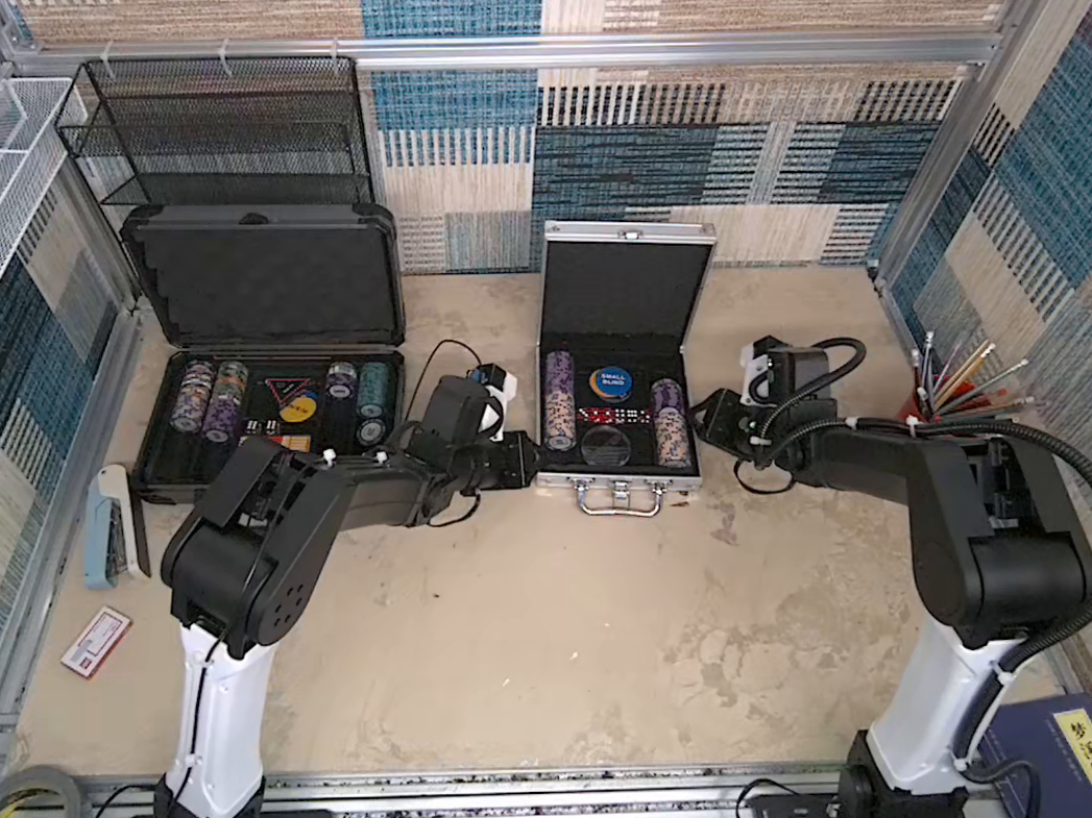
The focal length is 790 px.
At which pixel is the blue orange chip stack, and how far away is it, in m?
(187, 415), 1.022 m
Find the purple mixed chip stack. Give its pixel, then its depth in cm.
(221, 416), 102.1 cm
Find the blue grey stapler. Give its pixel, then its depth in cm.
(111, 525), 93.9 cm
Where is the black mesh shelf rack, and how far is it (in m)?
(175, 130), 1.055 m
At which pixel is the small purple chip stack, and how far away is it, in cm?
(340, 381), 105.8 cm
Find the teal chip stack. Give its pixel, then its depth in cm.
(375, 377), 105.9 cm
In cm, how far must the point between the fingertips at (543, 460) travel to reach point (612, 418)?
11.6
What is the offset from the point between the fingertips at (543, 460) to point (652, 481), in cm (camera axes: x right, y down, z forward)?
13.1, 2.4, -2.2
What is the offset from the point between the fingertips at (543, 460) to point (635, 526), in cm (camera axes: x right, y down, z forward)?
11.0, 7.8, -2.6
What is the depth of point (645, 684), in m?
0.847
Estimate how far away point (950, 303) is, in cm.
110.7
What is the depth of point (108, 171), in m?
1.100
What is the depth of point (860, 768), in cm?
68.5
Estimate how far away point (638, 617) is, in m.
0.898
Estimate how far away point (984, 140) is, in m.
1.029
